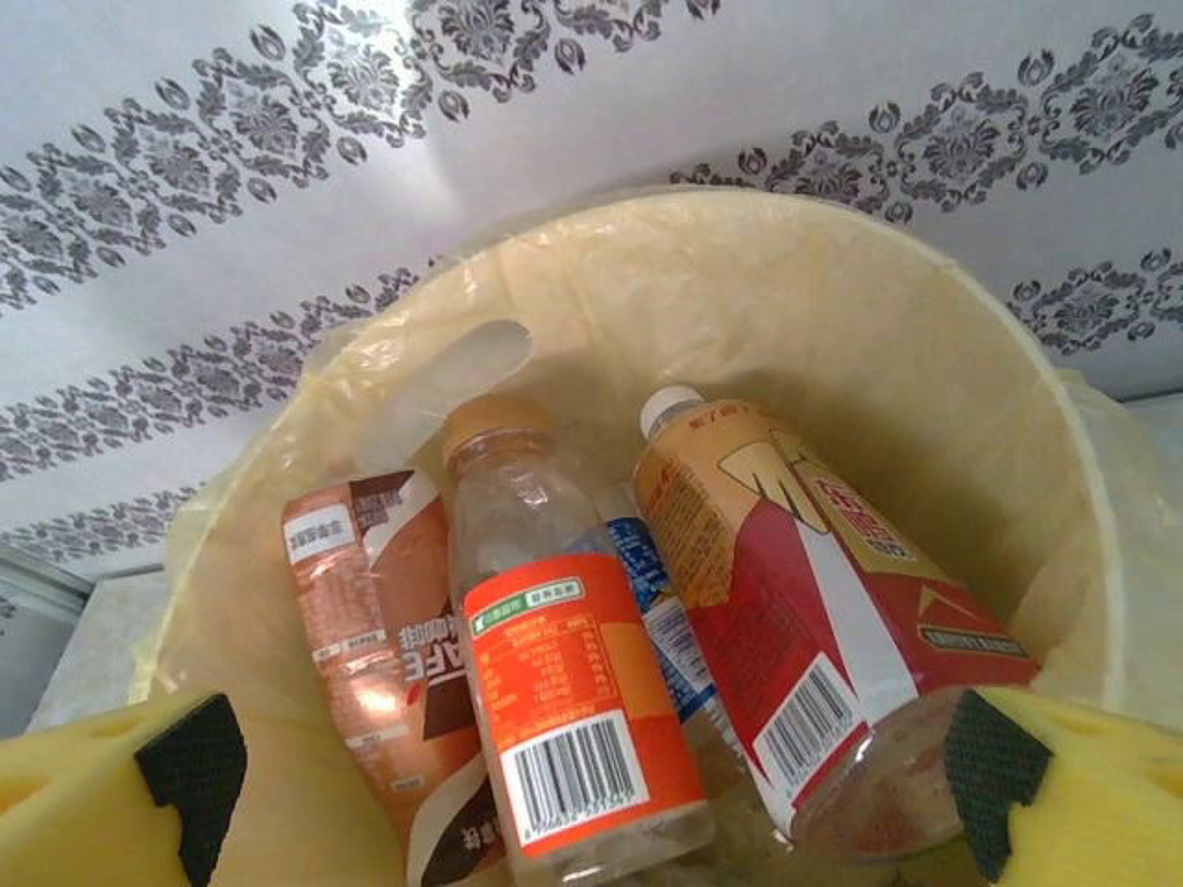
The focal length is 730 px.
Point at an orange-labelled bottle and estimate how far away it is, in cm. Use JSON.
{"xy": [577, 712], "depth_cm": 19.6}
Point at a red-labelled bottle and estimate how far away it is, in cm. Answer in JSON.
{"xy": [814, 592], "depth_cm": 18.7}
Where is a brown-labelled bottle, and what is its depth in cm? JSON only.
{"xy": [370, 619], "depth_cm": 23.7}
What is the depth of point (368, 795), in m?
0.25
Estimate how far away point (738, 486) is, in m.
0.22
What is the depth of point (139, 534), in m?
0.72
